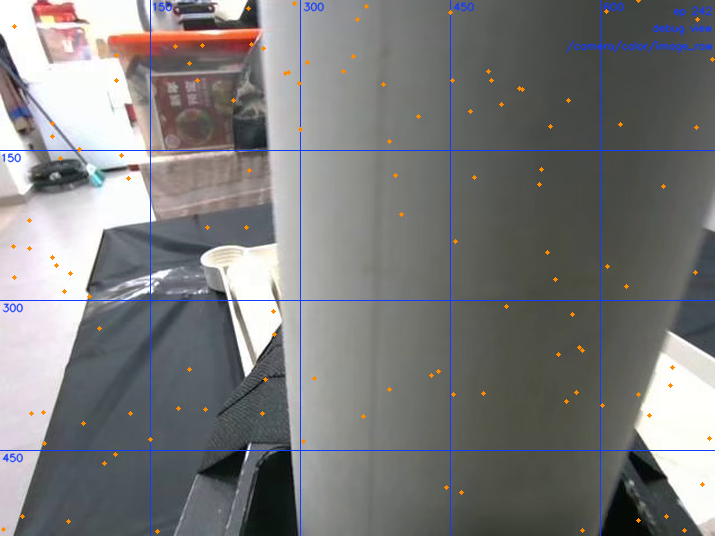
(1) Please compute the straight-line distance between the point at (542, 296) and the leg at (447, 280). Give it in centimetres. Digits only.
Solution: 0.9
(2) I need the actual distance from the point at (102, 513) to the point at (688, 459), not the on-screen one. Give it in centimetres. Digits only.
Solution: 39.7
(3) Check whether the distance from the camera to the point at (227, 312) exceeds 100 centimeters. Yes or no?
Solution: No.
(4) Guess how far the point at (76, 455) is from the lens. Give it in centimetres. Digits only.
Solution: 34.9
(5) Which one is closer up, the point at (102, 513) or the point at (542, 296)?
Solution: point at (542, 296)
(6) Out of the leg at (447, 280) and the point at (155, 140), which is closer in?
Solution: leg at (447, 280)
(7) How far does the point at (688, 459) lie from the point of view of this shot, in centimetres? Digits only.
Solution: 30.7
